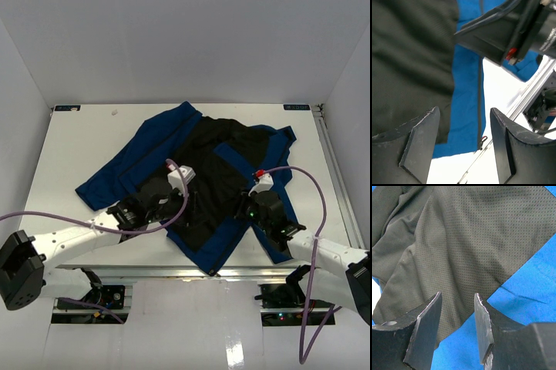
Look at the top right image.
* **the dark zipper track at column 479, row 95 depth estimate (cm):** 31
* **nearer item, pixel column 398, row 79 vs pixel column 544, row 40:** pixel column 544, row 40
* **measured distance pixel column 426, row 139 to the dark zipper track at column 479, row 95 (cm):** 22
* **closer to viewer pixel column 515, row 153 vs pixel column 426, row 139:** pixel column 515, row 153
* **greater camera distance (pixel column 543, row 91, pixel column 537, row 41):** pixel column 543, row 91
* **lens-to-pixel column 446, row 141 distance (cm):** 28
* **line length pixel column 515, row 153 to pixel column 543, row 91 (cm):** 41
